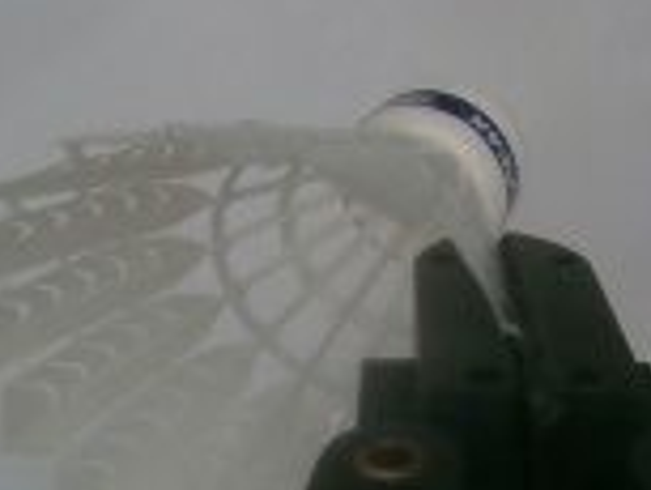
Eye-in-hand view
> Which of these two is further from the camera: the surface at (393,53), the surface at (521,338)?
The surface at (393,53)
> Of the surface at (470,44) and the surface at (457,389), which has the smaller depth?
The surface at (457,389)
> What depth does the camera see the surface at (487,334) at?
0.094 meters
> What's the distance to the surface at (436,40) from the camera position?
0.355 meters
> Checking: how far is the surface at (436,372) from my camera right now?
0.086 meters
